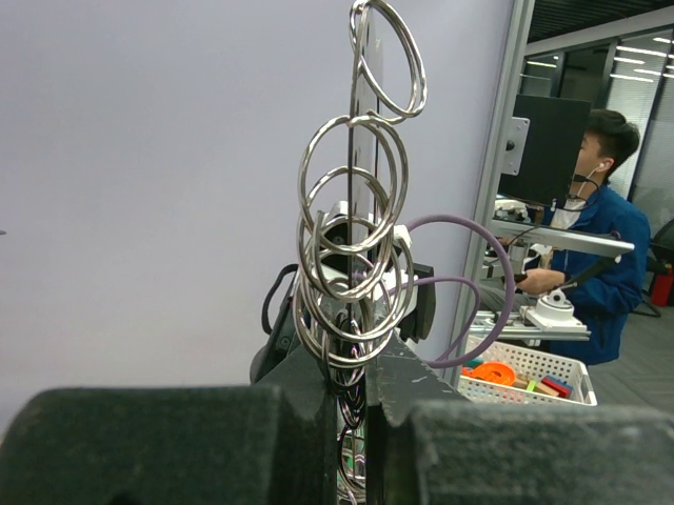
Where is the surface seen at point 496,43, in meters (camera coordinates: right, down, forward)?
(0.268, -0.351, 0.750)

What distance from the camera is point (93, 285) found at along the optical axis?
80.5 cm

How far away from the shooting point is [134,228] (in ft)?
2.57

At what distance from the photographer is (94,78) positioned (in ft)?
2.32

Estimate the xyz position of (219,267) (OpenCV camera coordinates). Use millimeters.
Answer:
(-209, 27, 820)

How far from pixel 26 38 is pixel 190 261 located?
1.336ft

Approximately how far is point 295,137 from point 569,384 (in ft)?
2.79

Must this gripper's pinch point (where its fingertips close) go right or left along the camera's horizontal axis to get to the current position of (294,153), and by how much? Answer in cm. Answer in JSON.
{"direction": "left", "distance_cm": 7.8}

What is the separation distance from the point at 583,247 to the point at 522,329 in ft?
1.45

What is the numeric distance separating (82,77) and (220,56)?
211 millimetres

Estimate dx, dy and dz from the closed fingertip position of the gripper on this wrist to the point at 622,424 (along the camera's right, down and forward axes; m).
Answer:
(0.014, -0.007, -0.118)

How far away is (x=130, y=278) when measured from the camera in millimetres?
808

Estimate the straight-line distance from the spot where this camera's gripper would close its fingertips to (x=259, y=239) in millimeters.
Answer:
678

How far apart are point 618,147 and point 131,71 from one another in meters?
1.19

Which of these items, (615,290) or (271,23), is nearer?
(271,23)

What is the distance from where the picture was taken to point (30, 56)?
2.257 feet

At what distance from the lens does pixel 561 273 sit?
53.27 inches

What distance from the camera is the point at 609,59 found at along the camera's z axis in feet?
14.36

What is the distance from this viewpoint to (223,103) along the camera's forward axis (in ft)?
2.42

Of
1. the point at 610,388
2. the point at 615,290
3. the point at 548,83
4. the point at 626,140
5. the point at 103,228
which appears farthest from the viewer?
the point at 548,83

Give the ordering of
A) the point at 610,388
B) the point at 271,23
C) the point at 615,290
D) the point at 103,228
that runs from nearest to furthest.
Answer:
1. the point at 271,23
2. the point at 103,228
3. the point at 615,290
4. the point at 610,388

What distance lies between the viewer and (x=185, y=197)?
777 millimetres

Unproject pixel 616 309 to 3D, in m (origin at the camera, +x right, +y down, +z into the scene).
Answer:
(0.846, 0.174, 1.336)

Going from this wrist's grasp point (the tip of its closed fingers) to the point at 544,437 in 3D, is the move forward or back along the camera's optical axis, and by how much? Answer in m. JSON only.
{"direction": "back", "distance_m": 0.114}

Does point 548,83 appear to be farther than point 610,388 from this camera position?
Yes

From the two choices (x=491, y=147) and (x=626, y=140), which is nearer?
(x=491, y=147)

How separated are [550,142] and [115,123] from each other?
0.79m
